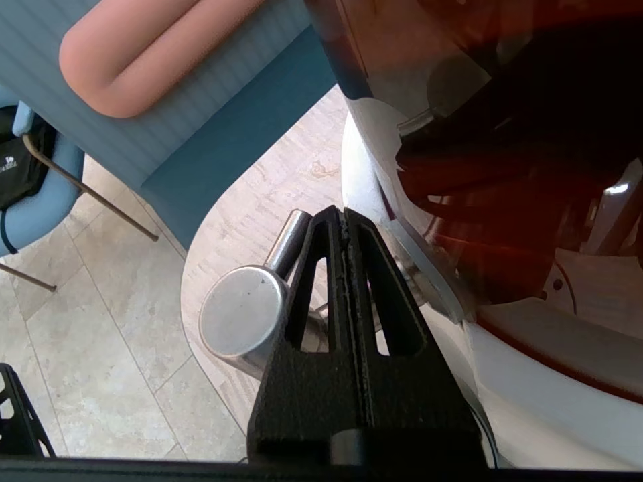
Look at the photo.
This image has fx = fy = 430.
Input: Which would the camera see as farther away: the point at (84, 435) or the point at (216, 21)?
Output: The point at (84, 435) is further.
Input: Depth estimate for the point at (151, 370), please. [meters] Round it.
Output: Approximately 1.4 m.
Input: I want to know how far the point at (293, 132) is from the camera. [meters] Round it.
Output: It's roughly 0.5 m from the lens.
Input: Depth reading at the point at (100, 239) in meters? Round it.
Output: It's roughly 1.8 m from the lens.
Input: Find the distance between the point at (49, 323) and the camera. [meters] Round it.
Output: It's about 1.7 m away.
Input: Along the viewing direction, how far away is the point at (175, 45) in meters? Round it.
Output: The camera is 0.9 m from the point at (175, 45).
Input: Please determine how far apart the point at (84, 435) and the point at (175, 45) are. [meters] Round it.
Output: Straight line: 1.2 m.
